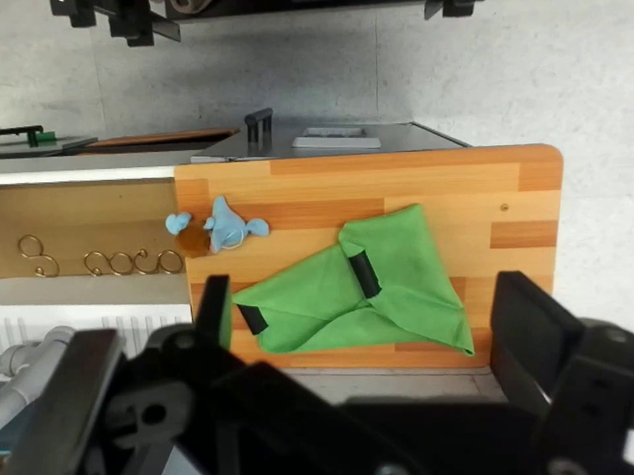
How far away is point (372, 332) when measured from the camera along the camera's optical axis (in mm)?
547

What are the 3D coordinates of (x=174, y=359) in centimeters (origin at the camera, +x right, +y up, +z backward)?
(-3.1, -2.7, -10.5)

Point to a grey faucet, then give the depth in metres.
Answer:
(22, 389), 0.425 metres

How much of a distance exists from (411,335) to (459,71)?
2.371ft

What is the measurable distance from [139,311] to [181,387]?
522 millimetres

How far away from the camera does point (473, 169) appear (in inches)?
20.16

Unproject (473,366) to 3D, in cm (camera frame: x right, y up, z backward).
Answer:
(18.2, -15.1, -57.8)

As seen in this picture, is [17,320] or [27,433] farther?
[17,320]

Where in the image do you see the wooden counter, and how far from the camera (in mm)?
(477, 175), 514 mm

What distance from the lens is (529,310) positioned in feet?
0.469

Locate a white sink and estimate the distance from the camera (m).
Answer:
[61, 293], 0.630 m

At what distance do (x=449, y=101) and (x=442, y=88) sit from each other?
1.30 inches

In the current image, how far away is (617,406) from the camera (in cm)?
9.0

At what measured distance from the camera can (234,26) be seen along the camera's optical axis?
1.076 m

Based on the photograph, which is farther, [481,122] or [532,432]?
[481,122]

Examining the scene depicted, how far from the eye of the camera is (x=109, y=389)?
95 mm

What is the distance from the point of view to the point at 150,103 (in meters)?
1.141

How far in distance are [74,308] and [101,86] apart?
743 millimetres

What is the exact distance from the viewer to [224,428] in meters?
0.092

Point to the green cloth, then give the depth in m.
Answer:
(410, 257), 0.519 m
